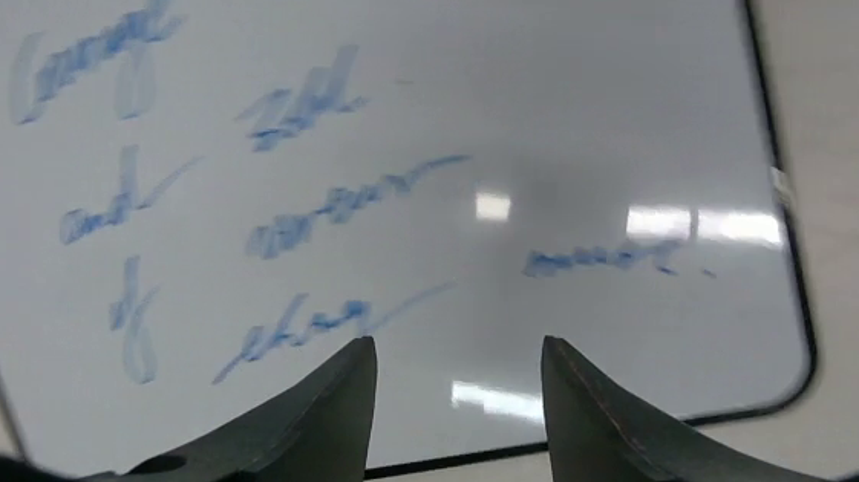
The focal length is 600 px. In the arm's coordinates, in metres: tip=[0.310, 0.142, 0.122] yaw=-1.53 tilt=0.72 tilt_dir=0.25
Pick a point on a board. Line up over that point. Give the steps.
Board: at (273, 135)
Spot straight below the gripper: (510, 275)
Error right in the image ≈ -0.110 m
Error up in the image ≈ 0.064 m
Image right, in the arm's axes = (cos(yaw), sin(yaw)) = (cos(-1.53), sin(-1.53)) = (0.041, -0.999)
Image up, in the arm's axes = (-sin(yaw), cos(yaw)) = (0.999, 0.041)
Move = error right × image right + error up × image up = -0.110 × (0.041, -0.999) + 0.064 × (0.999, 0.041) = (0.059, 0.113) m
Target = tip + move = (0.310, 0.142) + (0.059, 0.113) = (0.369, 0.255) m
Length of the move = √(0.059² + 0.113²) = 0.127 m
Lined up to begin with (within 0.02 m)? 0.127 ≥ 0.02, so no
